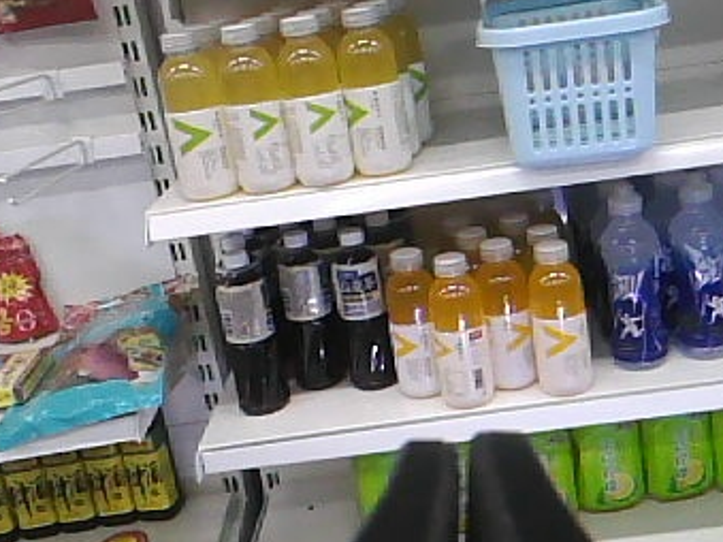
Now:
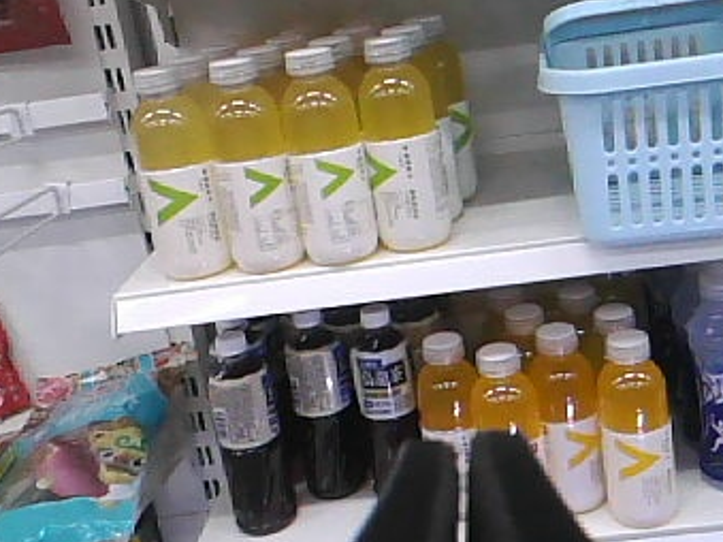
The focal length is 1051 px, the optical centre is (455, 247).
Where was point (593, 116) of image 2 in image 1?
[518, 65]
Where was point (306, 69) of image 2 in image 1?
[297, 31]
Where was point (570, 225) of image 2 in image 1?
[504, 155]
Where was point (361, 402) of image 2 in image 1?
[340, 307]
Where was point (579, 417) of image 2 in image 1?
[514, 311]
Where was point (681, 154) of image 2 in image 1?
[585, 94]
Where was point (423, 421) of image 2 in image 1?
[391, 320]
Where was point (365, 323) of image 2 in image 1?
[343, 243]
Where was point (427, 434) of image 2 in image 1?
[394, 328]
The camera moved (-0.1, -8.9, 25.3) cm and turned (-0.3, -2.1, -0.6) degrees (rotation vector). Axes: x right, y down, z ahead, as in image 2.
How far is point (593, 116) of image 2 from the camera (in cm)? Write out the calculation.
Same point in image 1: (518, 65)
Lens distortion: small
With the camera's turn undone = (518, 65) rotated by (0.3, 2.1, 0.6) degrees = (559, 60)
Disparity in y = 60 - 116 = -56 px
Pixels from centre = 60 - 247 = -187 px
Depth = (focal length × move down - pixels from centre × move ahead) / disparity = (1051 × (-8.9) - (-187) × 25.3) / (-56) = (-9353.9 - (-4731.1)) / (-56) = -4622.8 / (-56) = 82.5 cm
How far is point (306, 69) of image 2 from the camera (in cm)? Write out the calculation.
Same point in image 1: (297, 31)
Lens distortion: small
With the camera's turn undone = (297, 31) rotated by (0.3, 2.1, 0.6) degrees = (338, 25)
Disparity in y = 25 - 69 = -44 px
Pixels from centre = 25 - 247 = -222 px
Depth = (focal length × move down - pixels from centre × move ahead) / disparity = (1051 × (-8.9) - (-222) × 25.3) / (-44) = (-9353.9 - (-5616.6)) / (-44) = -3737.3 / (-44) = 84.9 cm
